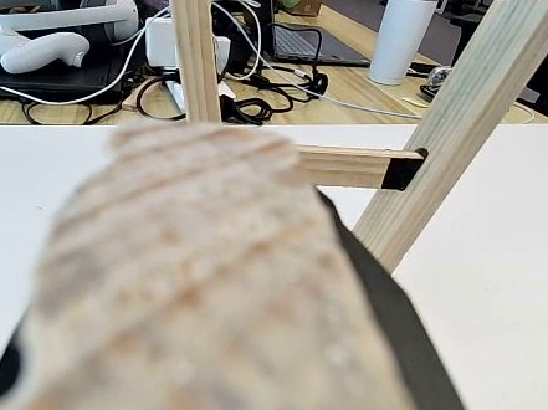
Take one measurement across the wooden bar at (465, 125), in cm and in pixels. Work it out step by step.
Physical size ~ 2.6 cm
Opposite edges: (433, 103), (485, 139)
Size in the image = sqrt((485 - 433)**2 + (139 - 103)**2) = 63 px
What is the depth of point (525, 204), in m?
0.436
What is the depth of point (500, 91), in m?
0.143
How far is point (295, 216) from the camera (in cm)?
7.5
